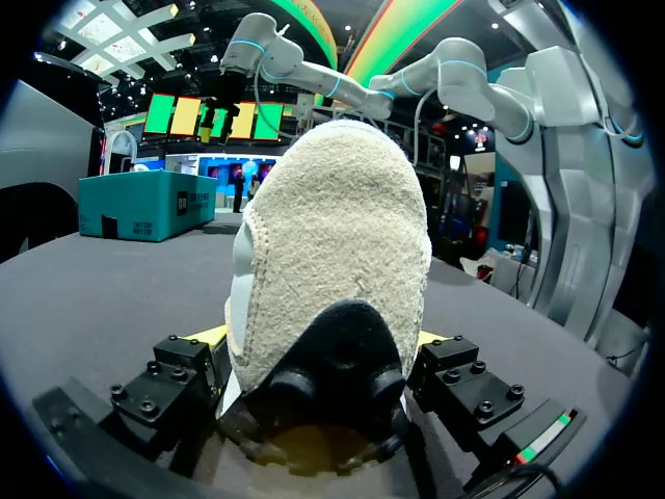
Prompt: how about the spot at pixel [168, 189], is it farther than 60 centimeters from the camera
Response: no

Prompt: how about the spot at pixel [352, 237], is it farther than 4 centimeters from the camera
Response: yes

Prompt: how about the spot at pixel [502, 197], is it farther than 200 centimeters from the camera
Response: no

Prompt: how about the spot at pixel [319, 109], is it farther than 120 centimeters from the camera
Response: yes

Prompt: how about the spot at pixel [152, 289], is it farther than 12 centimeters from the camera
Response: yes

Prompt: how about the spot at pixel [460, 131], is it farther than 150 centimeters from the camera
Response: yes

